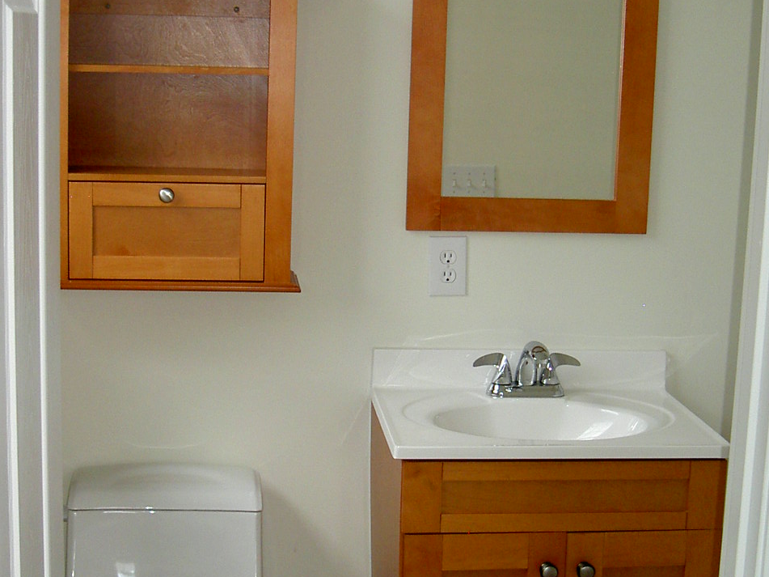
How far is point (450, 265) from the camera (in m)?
3.065
